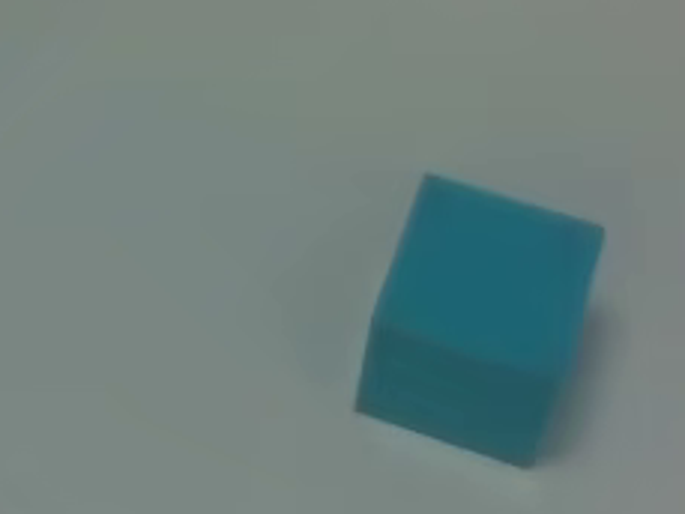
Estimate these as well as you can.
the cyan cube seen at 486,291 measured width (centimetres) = 4.3
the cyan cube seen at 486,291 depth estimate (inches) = 15.8
